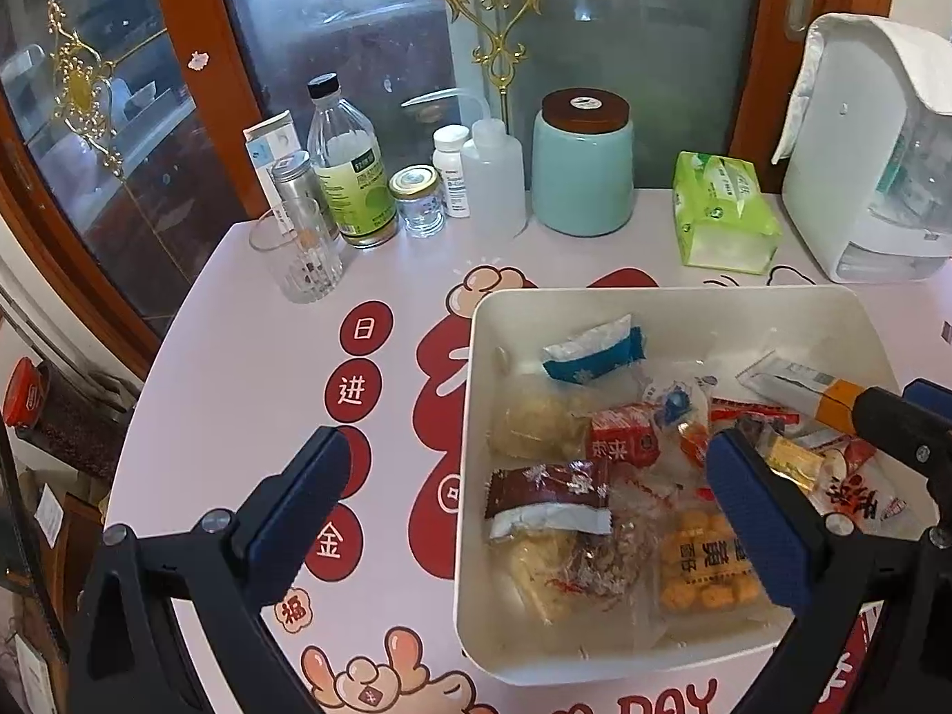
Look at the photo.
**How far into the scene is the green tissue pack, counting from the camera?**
37.0 cm

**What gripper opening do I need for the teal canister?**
10.1 cm

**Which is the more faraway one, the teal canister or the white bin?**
the teal canister

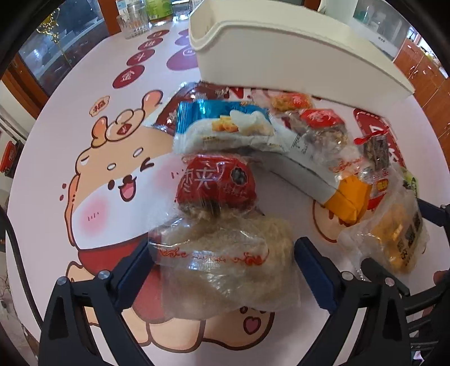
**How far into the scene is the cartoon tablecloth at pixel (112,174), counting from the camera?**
14.1 cm

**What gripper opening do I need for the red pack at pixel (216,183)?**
4.4 cm

